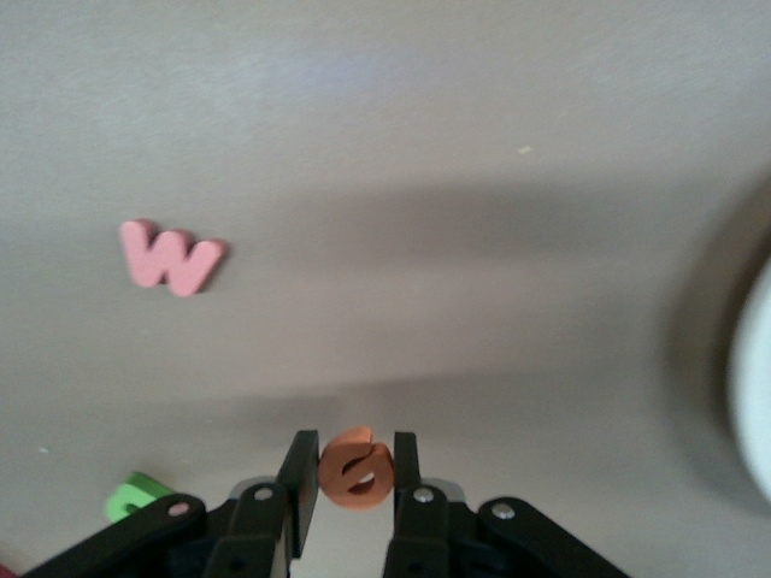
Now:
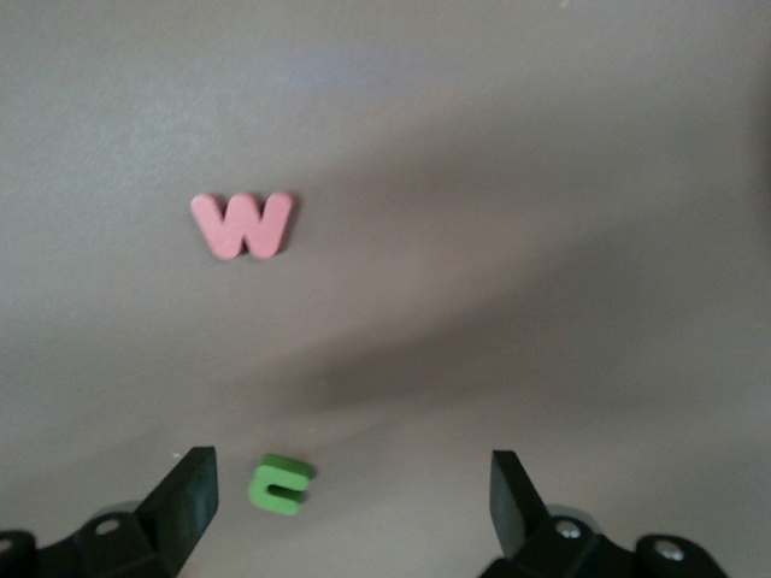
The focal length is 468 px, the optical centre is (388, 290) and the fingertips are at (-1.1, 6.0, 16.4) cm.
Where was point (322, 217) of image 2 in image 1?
[249, 271]
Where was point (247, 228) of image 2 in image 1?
[170, 264]
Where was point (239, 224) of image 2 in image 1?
[163, 258]
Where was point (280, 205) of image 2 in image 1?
[208, 252]
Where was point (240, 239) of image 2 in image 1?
[161, 272]
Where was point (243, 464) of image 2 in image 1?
[111, 477]
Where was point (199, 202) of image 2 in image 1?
[129, 228]
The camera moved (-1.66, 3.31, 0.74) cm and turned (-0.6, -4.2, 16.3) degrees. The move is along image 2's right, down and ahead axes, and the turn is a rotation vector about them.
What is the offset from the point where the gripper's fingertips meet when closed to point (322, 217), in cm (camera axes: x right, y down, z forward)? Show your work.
Same point in image 1: (249, 271)
Lens distortion: small
Without the rotation = (249, 271) rotated by (0.6, 4.2, -16.3) degrees = (285, 301)
Shift in y = 301 - 217 = 84 px
Pixels from centre = 301 - 290 = 11 px
Depth = (focal length · move down - pixels from centre · move ahead) / shift = (468 · 3.31 - 11 · 0.74) / 84 = (1549.08 - 8.14) / 84 = 1540.94 / 84 = 18.3 cm
Right of the camera = (x - centre x) · depth / focal length = (322 - 388) · 18.3 / 468 = -2.6 cm
Down from the camera = (y - centre y) · depth / focal length = (217 - 290) · 18.3 / 468 = -2.9 cm
Offset = (right, down, depth) - fingertips = (-2.6, -2.9, 18.3) - (-1.1, 6.0, 16.4) = (-1.5, -8.9, 1.9) cm
Between the fingers? no
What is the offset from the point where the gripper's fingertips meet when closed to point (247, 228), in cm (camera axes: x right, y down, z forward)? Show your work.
Same point in image 1: (170, 264)
Lens distortion: small
Without the rotation = (170, 264) rotated by (0.6, 4.2, -16.3) degrees = (211, 316)
Shift in y = 316 - 228 = 88 px
Pixels from centre = 316 - 290 = 26 px
Depth = (focal length · move down - pixels from centre · move ahead) / shift = (468 · 3.31 - 26 · 0.74) / 88 = (1549.08 - 19.24) / 88 = 1529.84 / 88 = 17.4 cm
Right of the camera = (x - centre x) · depth / focal length = (247 - 388) · 17.4 / 468 = -5.2 cm
Down from the camera = (y - centre y) · depth / focal length = (228 - 290) · 17.4 / 468 = -2.3 cm
Offset = (right, down, depth) - fingertips = (-5.2, -2.3, 17.4) - (-1.1, 6.0, 16.4) = (-4.1, -8.3, 1.0) cm
Between the fingers? no
